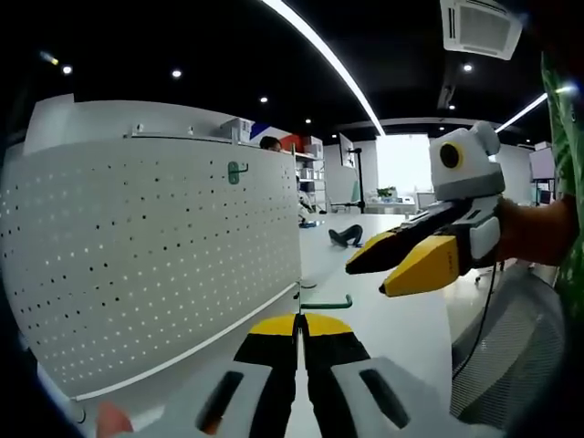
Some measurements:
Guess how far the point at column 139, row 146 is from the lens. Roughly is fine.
19 centimetres
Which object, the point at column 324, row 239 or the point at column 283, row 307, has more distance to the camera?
The point at column 324, row 239
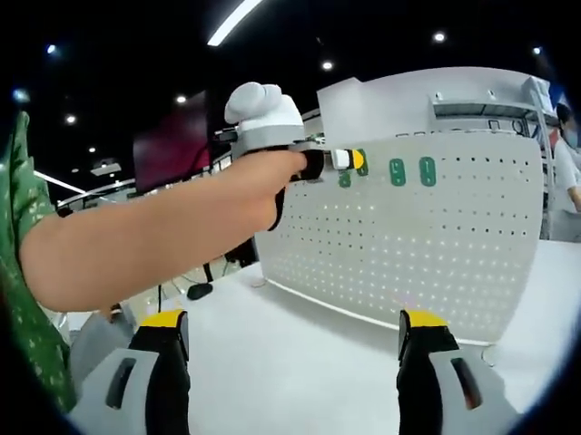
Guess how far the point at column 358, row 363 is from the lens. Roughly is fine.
26 centimetres
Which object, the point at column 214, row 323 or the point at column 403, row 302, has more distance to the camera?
The point at column 214, row 323
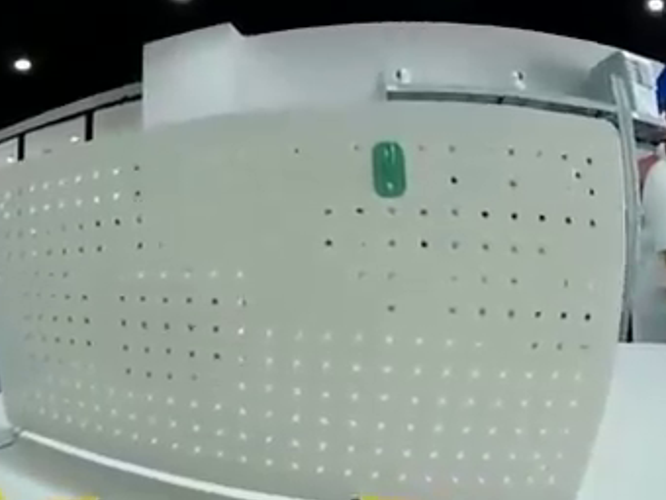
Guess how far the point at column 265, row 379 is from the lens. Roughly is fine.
35 centimetres
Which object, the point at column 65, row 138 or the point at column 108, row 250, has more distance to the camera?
The point at column 65, row 138
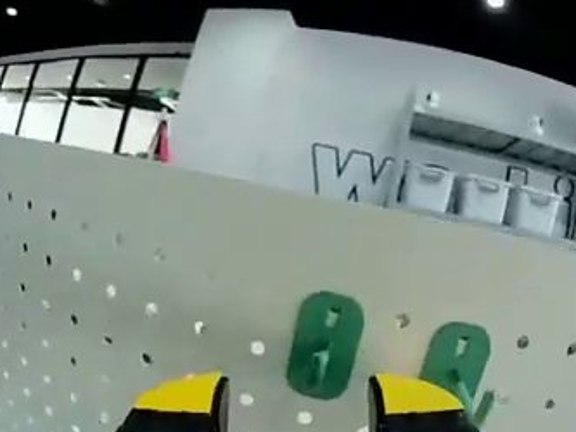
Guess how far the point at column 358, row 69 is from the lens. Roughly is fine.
253 centimetres
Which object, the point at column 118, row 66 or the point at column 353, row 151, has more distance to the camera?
The point at column 118, row 66
